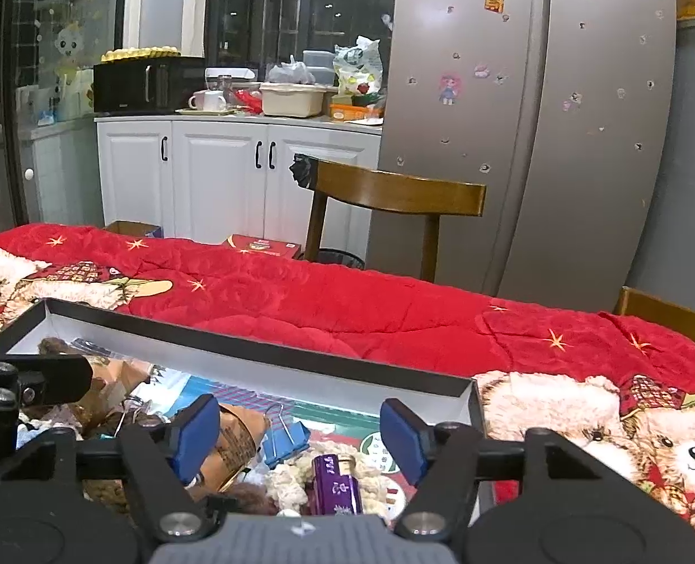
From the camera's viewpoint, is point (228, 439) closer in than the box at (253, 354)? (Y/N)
Y

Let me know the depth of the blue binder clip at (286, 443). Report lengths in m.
About 0.203 m from the camera.

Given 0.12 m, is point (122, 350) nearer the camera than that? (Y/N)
N

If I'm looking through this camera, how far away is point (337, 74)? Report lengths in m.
About 1.678 m.

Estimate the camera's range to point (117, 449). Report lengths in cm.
Maybe 7.5 cm.

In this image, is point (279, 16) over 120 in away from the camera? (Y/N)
N

